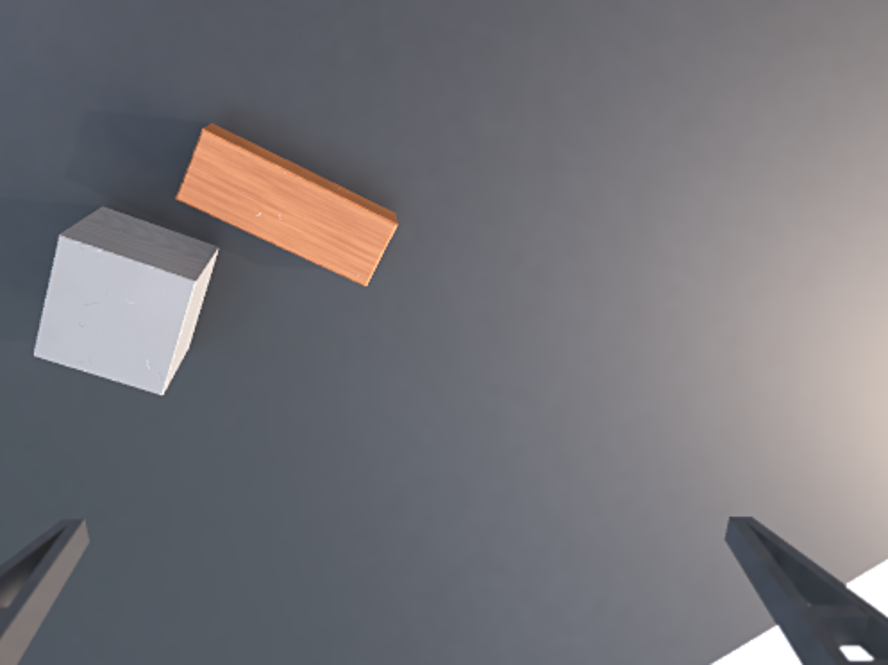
> Which way should I jog the tool to line it up with the cube at x=124, y=299, left or right? Return JSON.
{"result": "left"}
> Which way should I jog the tool to line it up with the block at x=286, y=204, left or right? Return JSON.
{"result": "left"}
> Which way should I jog the tool to line it up with the spot at x=620, y=581, left or right? Return JSON.
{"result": "right"}
